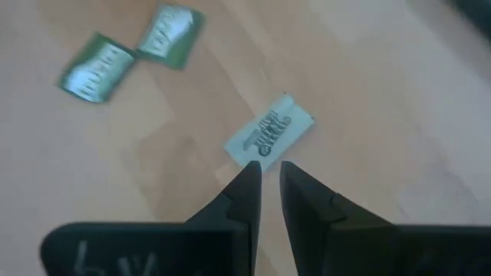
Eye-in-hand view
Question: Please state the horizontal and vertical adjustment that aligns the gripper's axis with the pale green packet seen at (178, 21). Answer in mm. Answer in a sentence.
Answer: In the gripper frame, pointing the fingers straight at the pale green packet seen at (178, 21) calls for a shift of 63 mm to the left and 73 mm up.

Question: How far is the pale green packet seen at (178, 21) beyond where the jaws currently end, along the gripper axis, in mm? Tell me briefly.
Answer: Approximately 119 mm.

